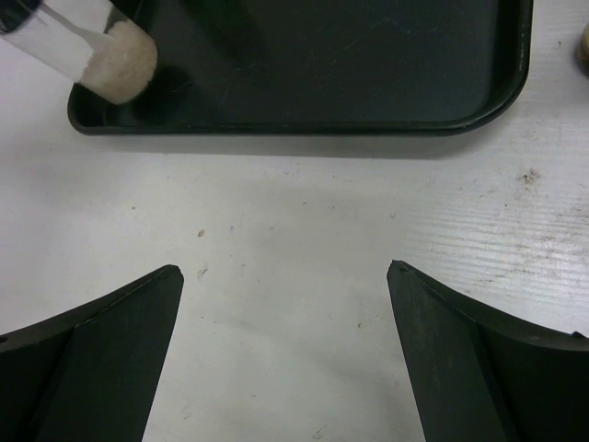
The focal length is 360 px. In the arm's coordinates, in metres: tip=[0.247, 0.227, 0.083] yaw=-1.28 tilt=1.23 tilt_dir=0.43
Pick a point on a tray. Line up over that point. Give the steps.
Tray: pixel (248, 66)
Going straight down, the gripper lands at: (331, 292)
Gap right in the image ≈ -0.056 m
Gap up in the image ≈ 0.173 m
Image right, in the arm's axes = (cos(yaw), sin(yaw)) = (cos(-1.28), sin(-1.28)) = (0.287, -0.958)
Image up, in the arm's axes = (-sin(yaw), cos(yaw)) = (0.958, 0.287)
Move = gap right × image right + gap up × image up = -0.056 × (0.287, -0.958) + 0.173 × (0.958, 0.287) = (0.150, 0.103) m
Goal = tip + move = (0.247, 0.227) + (0.150, 0.103) = (0.397, 0.330) m
Distance to move = √(0.150² + 0.103²) = 0.182 m
Lined up before the move (within 0.02 m)? 0.182 ≥ 0.02, so no
